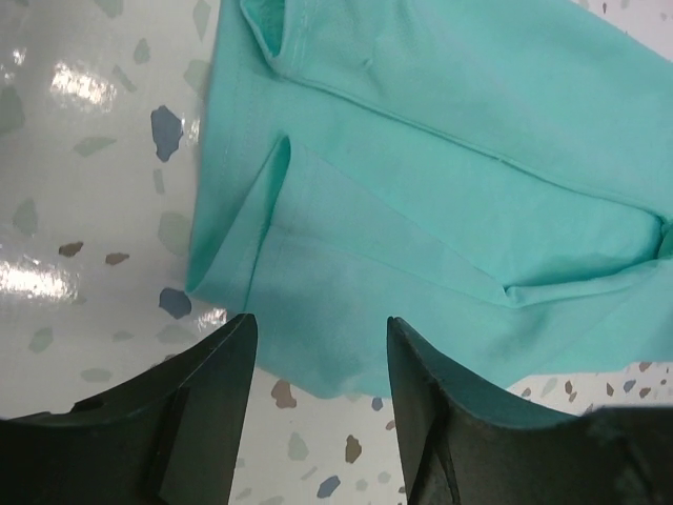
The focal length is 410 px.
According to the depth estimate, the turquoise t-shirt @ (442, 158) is 23cm from the camera.
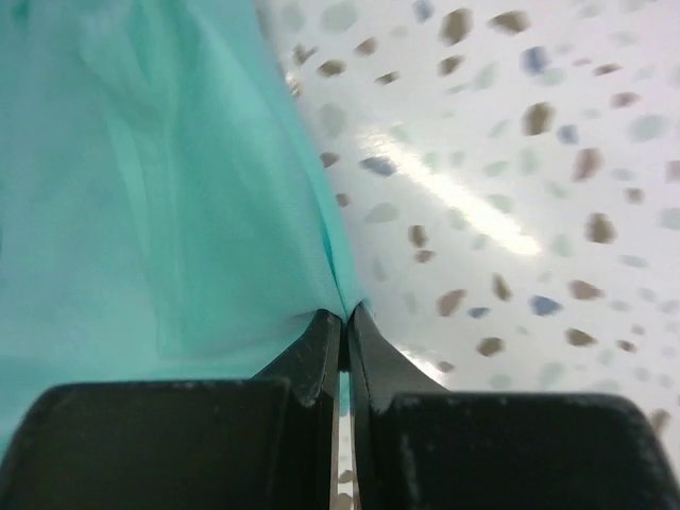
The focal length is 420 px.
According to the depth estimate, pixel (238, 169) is 19cm from the camera.
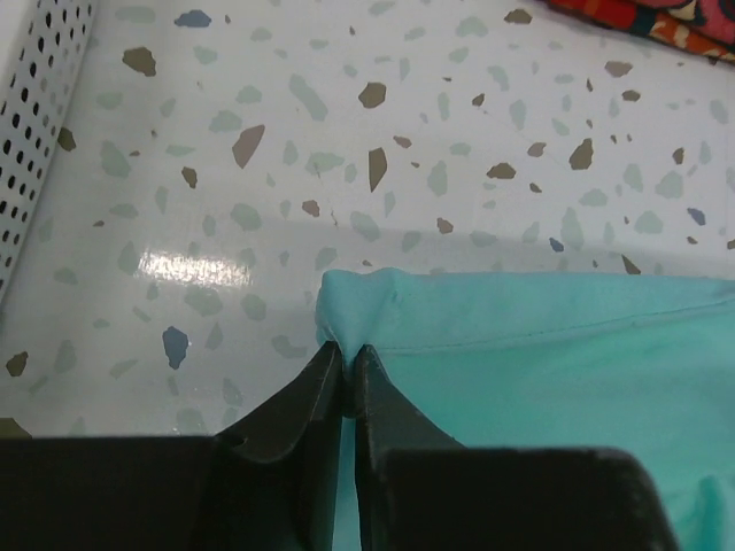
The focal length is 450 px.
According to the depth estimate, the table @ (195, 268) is 24cm from the camera.
